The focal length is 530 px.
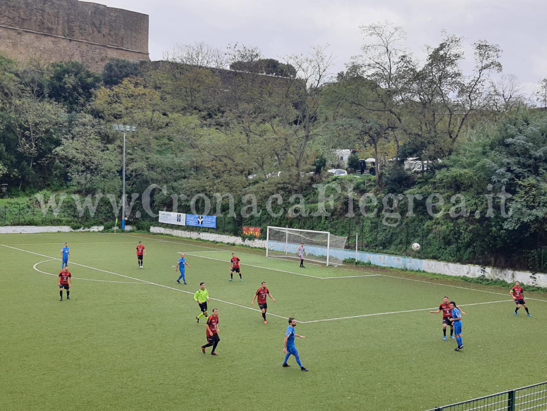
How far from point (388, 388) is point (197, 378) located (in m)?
4.79

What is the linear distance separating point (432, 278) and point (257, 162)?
25.4m

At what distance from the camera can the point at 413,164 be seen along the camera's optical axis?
44.7 meters

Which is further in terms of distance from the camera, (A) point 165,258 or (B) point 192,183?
(B) point 192,183

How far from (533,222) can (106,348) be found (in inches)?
961

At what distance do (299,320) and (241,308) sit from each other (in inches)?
120

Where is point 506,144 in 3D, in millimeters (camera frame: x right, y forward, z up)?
(14403, 32781, 3767)

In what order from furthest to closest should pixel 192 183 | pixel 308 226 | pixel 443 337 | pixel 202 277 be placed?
pixel 192 183, pixel 308 226, pixel 202 277, pixel 443 337

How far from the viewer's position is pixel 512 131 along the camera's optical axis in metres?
32.2

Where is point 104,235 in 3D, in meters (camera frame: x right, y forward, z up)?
(-17.95, 56.28, -3.21)

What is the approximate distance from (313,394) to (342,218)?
109 ft

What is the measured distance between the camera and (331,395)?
495 inches

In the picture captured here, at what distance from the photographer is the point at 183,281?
1125 inches

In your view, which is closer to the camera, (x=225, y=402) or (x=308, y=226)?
(x=225, y=402)

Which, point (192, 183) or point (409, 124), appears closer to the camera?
point (409, 124)

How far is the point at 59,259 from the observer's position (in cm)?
3684

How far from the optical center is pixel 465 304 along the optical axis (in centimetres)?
2461

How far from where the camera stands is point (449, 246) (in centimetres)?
3441

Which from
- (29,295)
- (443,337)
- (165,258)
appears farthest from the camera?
(165,258)

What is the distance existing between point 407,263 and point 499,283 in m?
6.69

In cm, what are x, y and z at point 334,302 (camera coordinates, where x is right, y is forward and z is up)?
(278, 2431, -444)

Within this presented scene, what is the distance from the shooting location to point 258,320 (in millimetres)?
20312

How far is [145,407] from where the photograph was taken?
37.8ft
